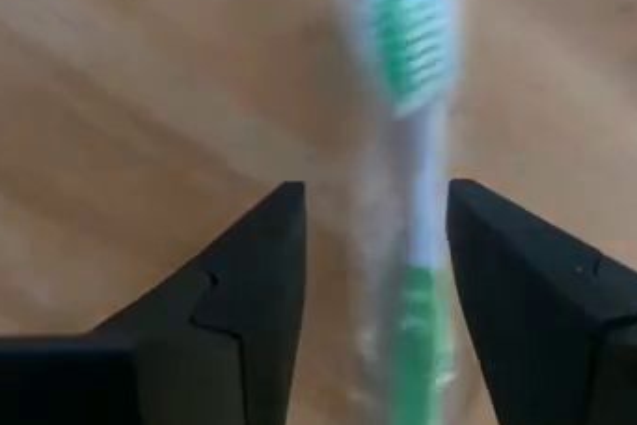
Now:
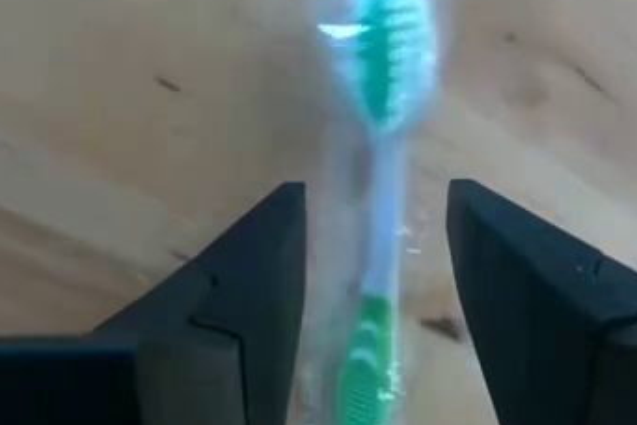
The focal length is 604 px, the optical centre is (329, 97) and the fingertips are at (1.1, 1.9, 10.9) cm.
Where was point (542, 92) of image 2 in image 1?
out of view
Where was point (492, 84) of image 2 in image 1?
[609, 53]
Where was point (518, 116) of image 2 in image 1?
[634, 84]
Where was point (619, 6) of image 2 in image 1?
out of view
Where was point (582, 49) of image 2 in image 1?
out of view
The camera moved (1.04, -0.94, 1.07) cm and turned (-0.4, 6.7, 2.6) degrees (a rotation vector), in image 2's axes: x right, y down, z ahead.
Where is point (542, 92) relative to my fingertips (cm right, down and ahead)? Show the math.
Match in image 1: out of view, so can't triangulate
Estimated depth ≈ 11.2 cm
Right of the camera = (x - centre x) · depth / focal length = (542 - 329) · 11.2 / 604 = 3.9 cm
Down from the camera = (y - centre y) · depth / focal length = (92 - 97) · 11.2 / 604 = -0.1 cm
From the fingertips = (right, down, depth) - fingertips = (3.9, -0.1, 11.2) - (1.1, 1.9, 10.9) = (2.8, -2.0, 0.3) cm
If I closed now, would that point be between the fingertips? maybe
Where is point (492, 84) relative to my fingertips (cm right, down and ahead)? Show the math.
Match in image 1: (609, 53)
Lens distortion: small
With the camera's turn undone = (609, 53) rotated by (0.4, -6.7, -2.6) degrees = (525, 40)
Shift in y = 40 - 84 = -44 px
Pixels from centre = 40 - 97 = -57 px
Depth = (focal length · move down - pixels from centre · move ahead) / shift = (604 · (-0.94) - (-57) · 1.07) / (-44) = (-567.76 - (-60.99)) / (-44) = -506.77 / (-44) = 11.5 cm
Right of the camera = (x - centre x) · depth / focal length = (492 - 329) · 11.5 / 604 = 3.1 cm
Down from the camera = (y - centre y) · depth / focal length = (84 - 97) · 11.5 / 604 = -0.2 cm
From the fingertips = (right, down, depth) - fingertips = (3.1, -0.2, 11.5) - (1.1, 1.9, 10.9) = (2.0, -2.1, 0.6) cm
If I closed now, would that point be between the fingertips? maybe
